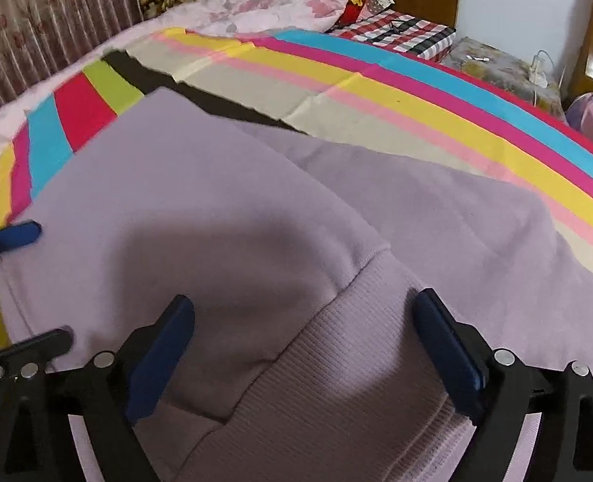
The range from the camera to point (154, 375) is 78 mm.
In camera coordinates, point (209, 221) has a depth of 139 mm.
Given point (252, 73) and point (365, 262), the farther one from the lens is point (252, 73).
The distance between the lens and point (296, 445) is 86 mm.
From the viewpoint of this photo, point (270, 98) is 262 mm away.
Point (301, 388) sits 96 mm from the camera.
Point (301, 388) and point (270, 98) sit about 250 mm from each other.
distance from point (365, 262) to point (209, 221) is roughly 75 mm
